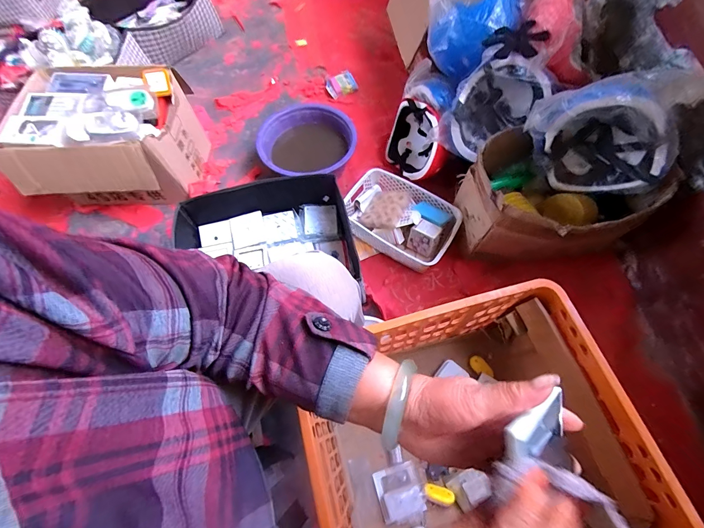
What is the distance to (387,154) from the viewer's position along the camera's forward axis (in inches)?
41.07

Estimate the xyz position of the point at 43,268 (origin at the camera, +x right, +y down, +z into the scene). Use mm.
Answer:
(-159, 2, 167)

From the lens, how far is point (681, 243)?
26.67 inches

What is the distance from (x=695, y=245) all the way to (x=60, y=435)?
97.9cm

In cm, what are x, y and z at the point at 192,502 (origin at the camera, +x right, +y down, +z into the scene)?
(-10.9, 16.3, 22.2)

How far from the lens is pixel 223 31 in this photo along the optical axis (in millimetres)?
1337

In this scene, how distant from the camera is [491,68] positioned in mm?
714

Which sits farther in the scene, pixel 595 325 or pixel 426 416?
pixel 595 325

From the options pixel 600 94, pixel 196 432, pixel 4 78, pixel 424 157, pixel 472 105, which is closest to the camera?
pixel 196 432

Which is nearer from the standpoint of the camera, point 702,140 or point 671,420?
point 702,140

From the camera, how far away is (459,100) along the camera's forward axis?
759 millimetres

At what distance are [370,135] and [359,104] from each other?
0.481 feet

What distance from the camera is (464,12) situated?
28.90 inches

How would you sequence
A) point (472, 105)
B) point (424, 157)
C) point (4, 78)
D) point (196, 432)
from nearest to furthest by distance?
point (196, 432) → point (472, 105) → point (424, 157) → point (4, 78)

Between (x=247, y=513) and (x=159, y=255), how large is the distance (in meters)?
0.22

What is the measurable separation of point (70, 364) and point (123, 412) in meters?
0.04

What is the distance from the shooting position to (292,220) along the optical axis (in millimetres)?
897

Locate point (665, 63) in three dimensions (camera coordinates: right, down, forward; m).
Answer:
(0.644, -0.412, 0.668)

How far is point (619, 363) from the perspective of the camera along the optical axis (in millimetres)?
793

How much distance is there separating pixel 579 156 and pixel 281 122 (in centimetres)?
80.9

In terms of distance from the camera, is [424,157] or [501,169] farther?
[424,157]

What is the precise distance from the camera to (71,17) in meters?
1.10

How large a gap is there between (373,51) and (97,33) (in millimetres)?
1003
